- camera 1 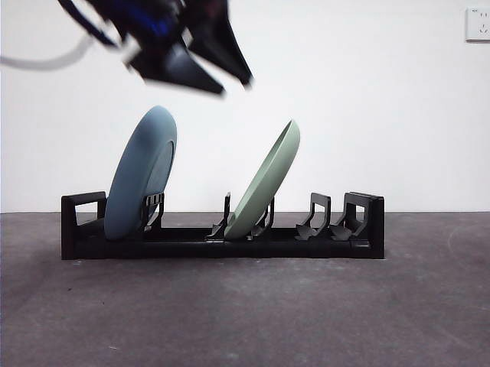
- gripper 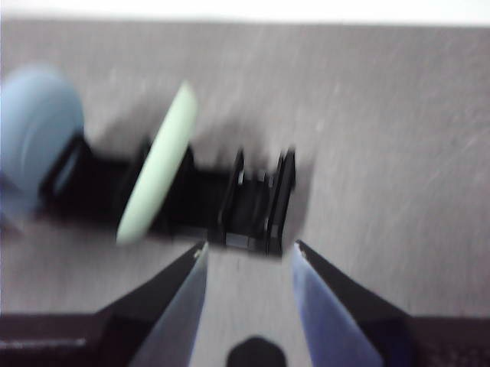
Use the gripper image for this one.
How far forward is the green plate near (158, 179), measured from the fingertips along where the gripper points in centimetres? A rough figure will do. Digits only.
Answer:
18
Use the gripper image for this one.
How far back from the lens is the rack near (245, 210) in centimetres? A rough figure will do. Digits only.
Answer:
46
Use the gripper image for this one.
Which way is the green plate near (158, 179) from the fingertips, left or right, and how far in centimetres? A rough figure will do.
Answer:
left by 9
